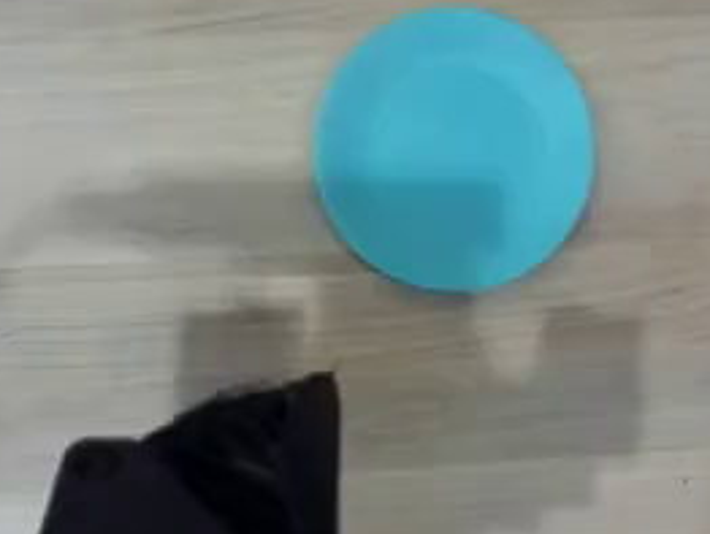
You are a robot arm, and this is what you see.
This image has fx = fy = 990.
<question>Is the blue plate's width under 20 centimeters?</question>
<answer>yes</answer>
